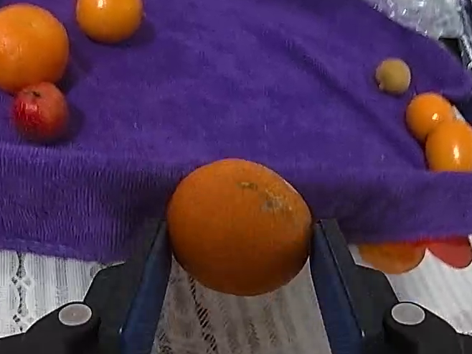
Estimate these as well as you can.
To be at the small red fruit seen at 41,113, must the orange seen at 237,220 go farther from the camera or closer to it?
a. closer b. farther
b
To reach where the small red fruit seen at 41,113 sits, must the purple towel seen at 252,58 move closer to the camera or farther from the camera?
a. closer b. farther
a
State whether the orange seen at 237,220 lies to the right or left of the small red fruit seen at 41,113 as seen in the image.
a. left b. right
b
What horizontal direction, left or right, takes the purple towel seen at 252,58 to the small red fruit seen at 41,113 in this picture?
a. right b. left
b
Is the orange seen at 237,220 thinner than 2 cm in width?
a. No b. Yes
a
